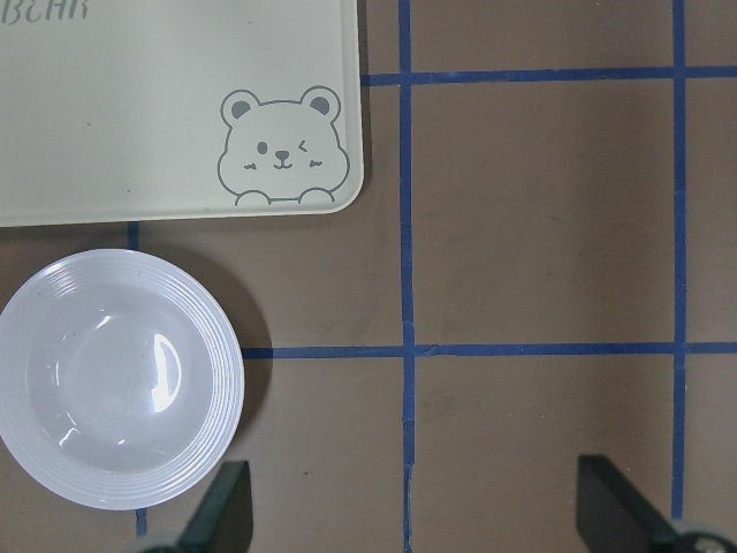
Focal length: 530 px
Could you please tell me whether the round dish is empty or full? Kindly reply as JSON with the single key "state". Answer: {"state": "empty"}
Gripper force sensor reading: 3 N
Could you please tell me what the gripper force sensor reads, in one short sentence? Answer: The gripper force sensor reads 3 N.
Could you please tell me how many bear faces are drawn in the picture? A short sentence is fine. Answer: There is one bear face drawn in the picture.
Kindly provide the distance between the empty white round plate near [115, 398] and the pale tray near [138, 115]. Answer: Just about 25.1cm.
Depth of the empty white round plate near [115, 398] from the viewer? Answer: Maybe 47.5cm.
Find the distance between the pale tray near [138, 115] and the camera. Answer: Somewhere near 46.7cm.
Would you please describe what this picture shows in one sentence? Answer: A white round plate and a pale tray with a bear drawing sit on a brown surface marked with a grid of blue lines, with two dark gripper fingers at the bottom edge.
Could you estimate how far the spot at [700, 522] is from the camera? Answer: 47.2cm, roughly.
